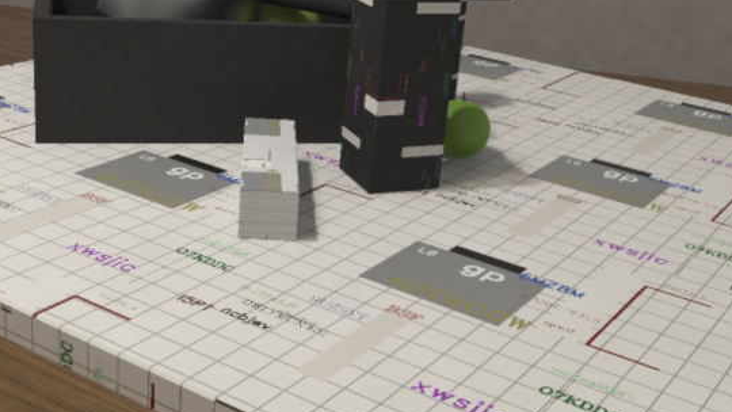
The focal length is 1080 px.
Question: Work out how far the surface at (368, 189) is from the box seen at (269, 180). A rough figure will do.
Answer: 136 mm.

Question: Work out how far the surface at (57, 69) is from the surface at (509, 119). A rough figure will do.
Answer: 505 mm.

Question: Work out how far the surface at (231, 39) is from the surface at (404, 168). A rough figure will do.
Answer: 212 mm.

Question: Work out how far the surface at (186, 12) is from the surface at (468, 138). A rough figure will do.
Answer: 323 mm.

